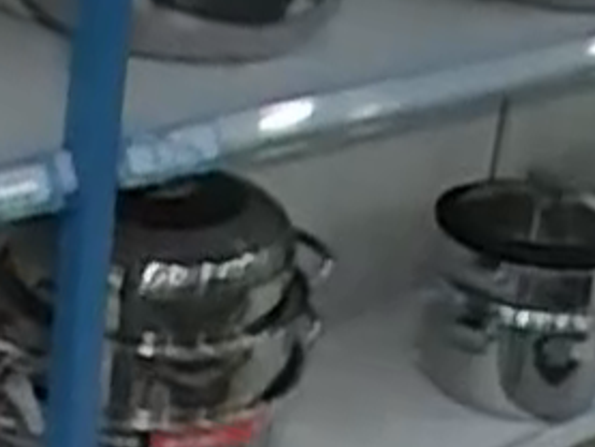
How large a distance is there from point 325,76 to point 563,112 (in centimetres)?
82.9

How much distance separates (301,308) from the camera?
5.205 ft

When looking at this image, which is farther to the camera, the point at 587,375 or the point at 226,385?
the point at 587,375

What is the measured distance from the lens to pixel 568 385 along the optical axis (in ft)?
5.75

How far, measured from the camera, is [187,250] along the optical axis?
134.5 centimetres

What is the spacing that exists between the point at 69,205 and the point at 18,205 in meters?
0.04

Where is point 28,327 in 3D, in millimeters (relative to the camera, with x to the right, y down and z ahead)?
(-227, 88, 1389)

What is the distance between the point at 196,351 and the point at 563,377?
1.695 ft

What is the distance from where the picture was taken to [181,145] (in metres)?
1.20

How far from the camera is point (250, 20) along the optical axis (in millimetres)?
1404

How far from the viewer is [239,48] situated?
1.41m

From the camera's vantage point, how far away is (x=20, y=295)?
140.2 cm

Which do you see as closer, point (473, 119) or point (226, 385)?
point (226, 385)

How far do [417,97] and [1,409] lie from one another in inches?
18.56

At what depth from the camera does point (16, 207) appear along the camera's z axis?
1.14 m

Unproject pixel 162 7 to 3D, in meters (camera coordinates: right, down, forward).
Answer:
(-0.109, -0.174, 1.328)

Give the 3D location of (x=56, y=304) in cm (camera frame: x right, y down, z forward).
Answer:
(-19.4, 6.5, 132.8)

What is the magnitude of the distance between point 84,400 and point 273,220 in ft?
0.82

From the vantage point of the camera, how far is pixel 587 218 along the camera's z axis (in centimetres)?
181.1

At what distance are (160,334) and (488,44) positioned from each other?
406 mm
